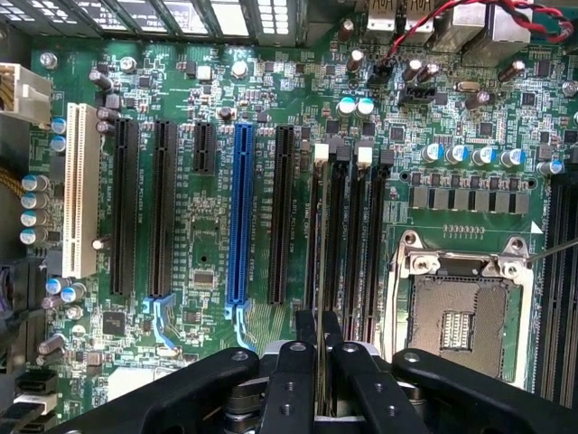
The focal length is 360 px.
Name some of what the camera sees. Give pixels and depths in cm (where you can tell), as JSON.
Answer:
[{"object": "ram", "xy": [318, 361]}, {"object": "motherboard", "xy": [208, 298], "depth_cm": 18.9}]

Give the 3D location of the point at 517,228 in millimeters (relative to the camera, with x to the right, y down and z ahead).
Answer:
(121, 4, 185)

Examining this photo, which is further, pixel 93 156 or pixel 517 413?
pixel 93 156

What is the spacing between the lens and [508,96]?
183 mm

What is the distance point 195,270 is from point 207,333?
0.034 metres

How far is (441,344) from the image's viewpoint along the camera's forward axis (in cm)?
18.6

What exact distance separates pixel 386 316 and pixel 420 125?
4.00 inches

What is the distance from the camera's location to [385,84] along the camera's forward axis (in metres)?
0.183

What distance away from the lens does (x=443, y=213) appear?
185 millimetres

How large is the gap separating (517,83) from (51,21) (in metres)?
0.235

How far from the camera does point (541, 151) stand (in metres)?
0.182

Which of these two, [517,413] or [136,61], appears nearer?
[517,413]

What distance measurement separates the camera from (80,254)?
0.570 feet

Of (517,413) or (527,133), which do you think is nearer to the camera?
(517,413)

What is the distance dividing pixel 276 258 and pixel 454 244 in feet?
0.307

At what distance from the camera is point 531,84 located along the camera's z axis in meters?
0.182

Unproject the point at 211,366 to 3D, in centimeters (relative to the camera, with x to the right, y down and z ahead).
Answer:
(-2.1, 4.0, 9.8)

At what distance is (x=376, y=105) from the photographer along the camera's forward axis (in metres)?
0.184
